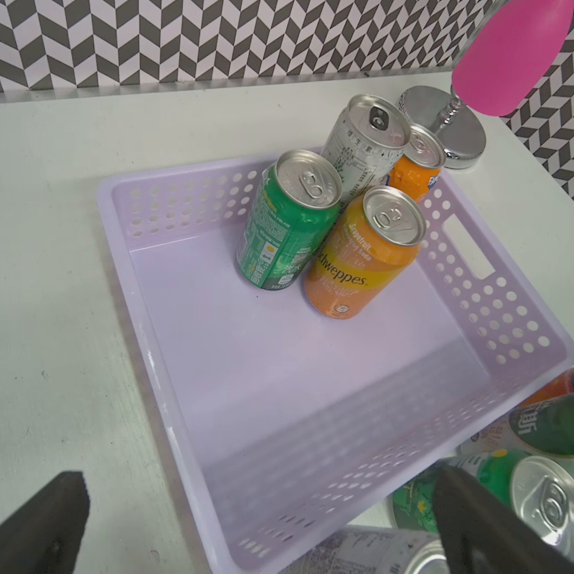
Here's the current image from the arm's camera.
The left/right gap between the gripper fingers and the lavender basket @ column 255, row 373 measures 0.9 centimetres right.
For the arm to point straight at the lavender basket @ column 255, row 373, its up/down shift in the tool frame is 12.8 centimetres down.
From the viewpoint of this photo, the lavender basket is 31.7 centimetres away.
